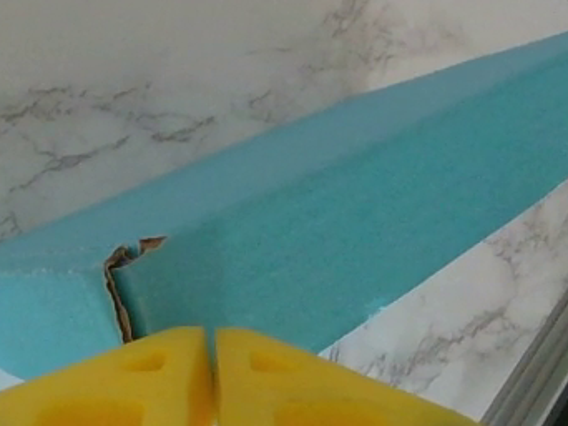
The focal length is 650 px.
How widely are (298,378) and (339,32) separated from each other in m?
0.250

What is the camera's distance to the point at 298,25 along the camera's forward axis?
286 millimetres

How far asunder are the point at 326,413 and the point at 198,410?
0.57 inches

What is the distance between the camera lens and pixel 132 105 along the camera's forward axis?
0.757 ft

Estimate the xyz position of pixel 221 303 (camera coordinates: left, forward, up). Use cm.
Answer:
(1.0, 10.6, -1.5)

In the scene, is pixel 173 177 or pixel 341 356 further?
pixel 341 356

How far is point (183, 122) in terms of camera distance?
24.5cm

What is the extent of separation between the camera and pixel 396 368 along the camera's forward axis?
316 millimetres

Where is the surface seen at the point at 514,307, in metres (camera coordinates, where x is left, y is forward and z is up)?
(-0.125, 0.382, -0.051)

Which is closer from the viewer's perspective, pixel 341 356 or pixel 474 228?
pixel 474 228

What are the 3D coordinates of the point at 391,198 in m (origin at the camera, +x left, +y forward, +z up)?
(-0.020, 0.130, 0.003)

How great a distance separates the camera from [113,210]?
176 millimetres

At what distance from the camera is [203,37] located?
9.94 inches

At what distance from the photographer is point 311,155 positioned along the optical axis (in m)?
0.137

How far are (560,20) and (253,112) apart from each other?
0.270 meters

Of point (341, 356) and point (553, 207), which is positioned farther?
point (553, 207)

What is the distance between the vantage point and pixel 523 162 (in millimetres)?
157

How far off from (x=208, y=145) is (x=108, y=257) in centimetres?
15.8

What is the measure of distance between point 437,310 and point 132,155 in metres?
0.182

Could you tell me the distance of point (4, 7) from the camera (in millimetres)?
200

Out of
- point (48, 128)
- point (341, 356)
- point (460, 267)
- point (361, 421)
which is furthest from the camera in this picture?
point (460, 267)

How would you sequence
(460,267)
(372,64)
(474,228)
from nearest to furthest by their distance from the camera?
(474,228) < (372,64) < (460,267)

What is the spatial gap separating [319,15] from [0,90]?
0.153m
